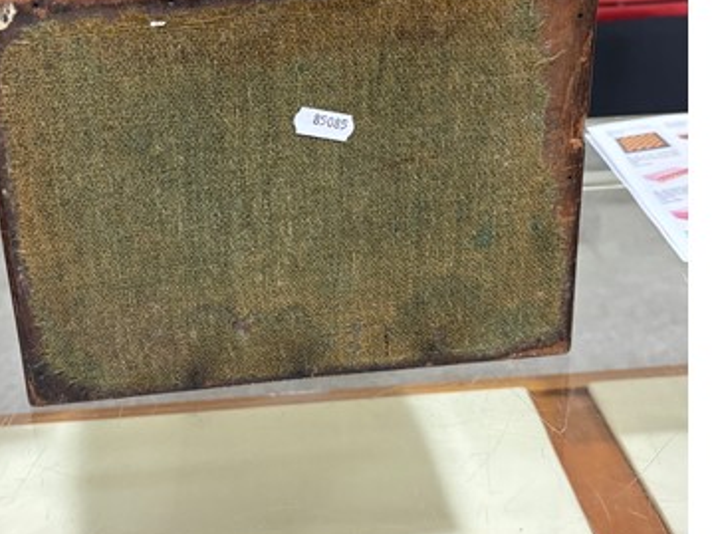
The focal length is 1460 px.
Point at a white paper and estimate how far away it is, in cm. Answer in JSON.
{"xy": [651, 167], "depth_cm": 89.0}
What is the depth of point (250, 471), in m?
0.78
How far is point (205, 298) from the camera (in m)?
0.67
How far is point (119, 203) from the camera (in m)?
0.65
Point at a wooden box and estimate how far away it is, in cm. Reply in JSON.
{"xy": [286, 155], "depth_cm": 65.2}
